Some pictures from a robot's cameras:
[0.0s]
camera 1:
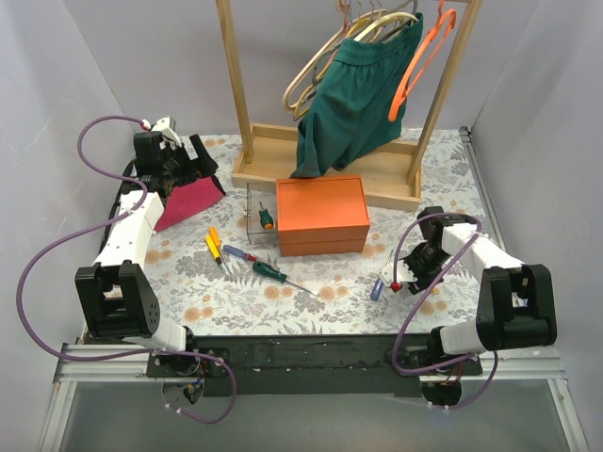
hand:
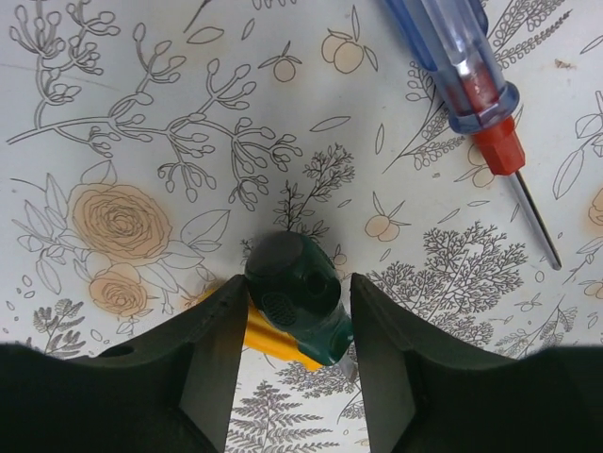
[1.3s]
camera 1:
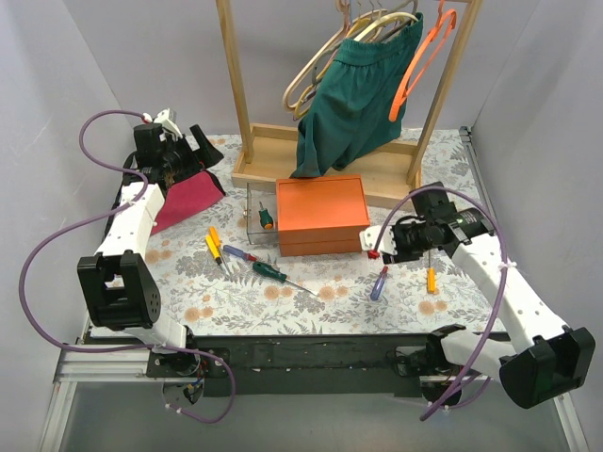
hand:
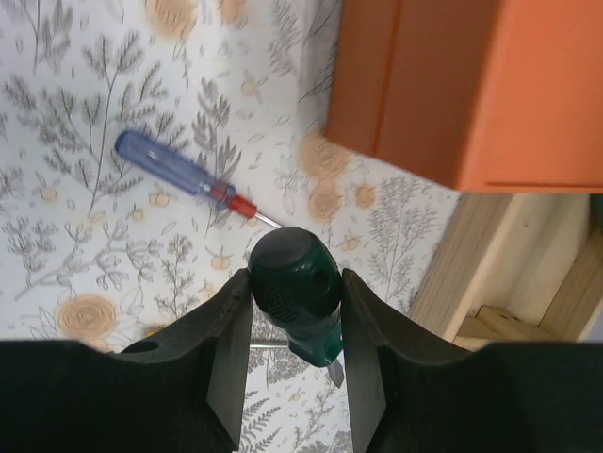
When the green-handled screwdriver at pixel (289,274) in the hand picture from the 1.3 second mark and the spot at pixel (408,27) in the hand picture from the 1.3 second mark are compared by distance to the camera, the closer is the green-handled screwdriver at pixel (289,274) in the hand picture from the 1.3 second mark.
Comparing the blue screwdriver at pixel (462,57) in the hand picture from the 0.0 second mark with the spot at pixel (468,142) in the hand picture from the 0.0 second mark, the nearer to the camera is the blue screwdriver at pixel (462,57) in the hand picture from the 0.0 second mark.
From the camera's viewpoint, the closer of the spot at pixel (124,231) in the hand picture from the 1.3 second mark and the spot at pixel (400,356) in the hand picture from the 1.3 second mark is the spot at pixel (400,356) in the hand picture from the 1.3 second mark.
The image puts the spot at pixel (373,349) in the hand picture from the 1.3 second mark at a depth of 3.1 inches.
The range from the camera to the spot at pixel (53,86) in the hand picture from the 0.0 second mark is 4.7 inches.
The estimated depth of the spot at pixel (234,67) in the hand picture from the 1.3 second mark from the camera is 9.8 inches.
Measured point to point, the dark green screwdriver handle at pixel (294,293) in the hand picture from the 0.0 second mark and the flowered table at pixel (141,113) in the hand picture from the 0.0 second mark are 3.2 inches apart.
